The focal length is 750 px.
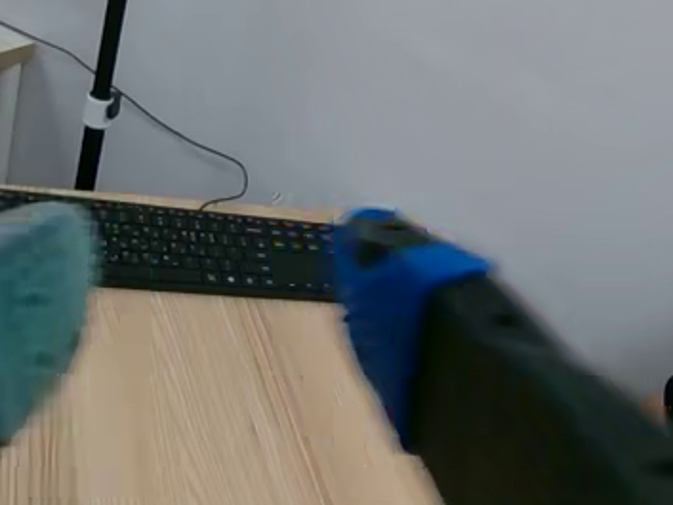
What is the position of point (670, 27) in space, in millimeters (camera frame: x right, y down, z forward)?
(314, -213, 714)

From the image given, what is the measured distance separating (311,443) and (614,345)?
43.1cm

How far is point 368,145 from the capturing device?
86.9 cm

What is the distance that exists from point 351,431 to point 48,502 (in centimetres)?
24.3

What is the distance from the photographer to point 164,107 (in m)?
0.94

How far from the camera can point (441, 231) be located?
0.88m

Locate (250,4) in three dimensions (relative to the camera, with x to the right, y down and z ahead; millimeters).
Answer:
(-99, -285, 843)

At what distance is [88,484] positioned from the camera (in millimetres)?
497

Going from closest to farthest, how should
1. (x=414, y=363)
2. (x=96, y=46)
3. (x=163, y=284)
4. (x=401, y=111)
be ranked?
(x=414, y=363) → (x=163, y=284) → (x=401, y=111) → (x=96, y=46)

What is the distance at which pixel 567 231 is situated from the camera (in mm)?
830

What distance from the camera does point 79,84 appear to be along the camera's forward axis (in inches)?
38.43

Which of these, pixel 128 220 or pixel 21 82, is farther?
pixel 21 82

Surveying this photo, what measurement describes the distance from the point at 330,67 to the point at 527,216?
275 mm

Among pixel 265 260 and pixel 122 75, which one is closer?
pixel 265 260

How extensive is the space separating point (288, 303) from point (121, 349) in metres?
0.18

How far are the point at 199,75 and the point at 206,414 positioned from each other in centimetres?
48.0

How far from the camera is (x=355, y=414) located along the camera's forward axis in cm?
63.4

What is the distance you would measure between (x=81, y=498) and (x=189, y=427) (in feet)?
0.33

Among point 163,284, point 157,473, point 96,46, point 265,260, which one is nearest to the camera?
point 157,473

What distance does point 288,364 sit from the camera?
2.146 feet

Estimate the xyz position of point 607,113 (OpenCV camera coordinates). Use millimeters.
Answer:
(272, -141, 765)

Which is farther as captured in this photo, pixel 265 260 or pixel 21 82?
pixel 21 82

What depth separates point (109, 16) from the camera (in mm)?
718
